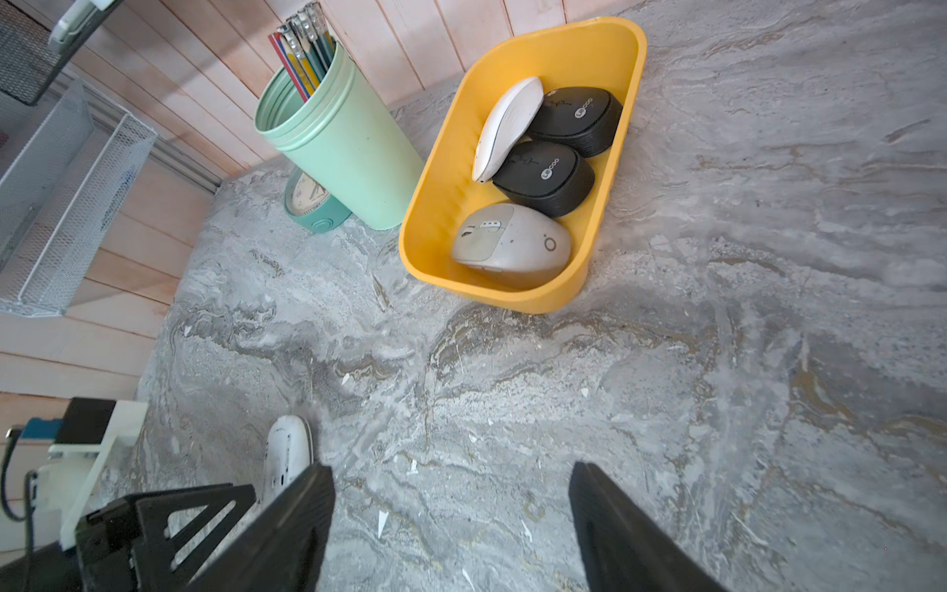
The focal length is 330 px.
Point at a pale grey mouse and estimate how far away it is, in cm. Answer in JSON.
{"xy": [512, 243], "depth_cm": 27.0}
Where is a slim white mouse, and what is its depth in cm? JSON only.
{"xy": [504, 129], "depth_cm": 31.3}
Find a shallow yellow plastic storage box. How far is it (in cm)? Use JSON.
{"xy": [543, 302], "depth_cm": 23.6}
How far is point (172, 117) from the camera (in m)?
0.612
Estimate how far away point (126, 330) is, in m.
0.615
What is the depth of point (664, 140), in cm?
28.5
